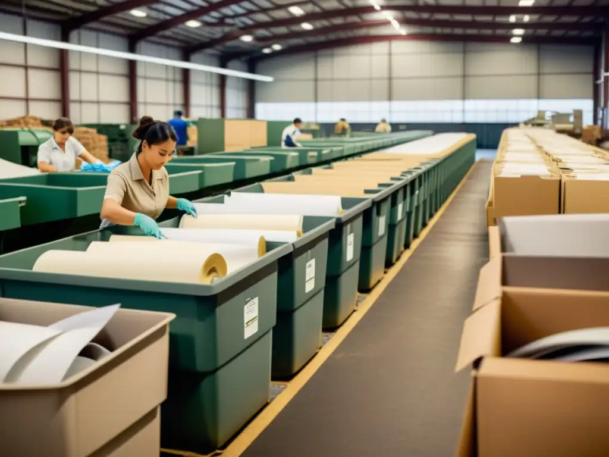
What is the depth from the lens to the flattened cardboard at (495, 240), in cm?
217.1
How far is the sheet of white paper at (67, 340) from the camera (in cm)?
164.3
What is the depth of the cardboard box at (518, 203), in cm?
335.5
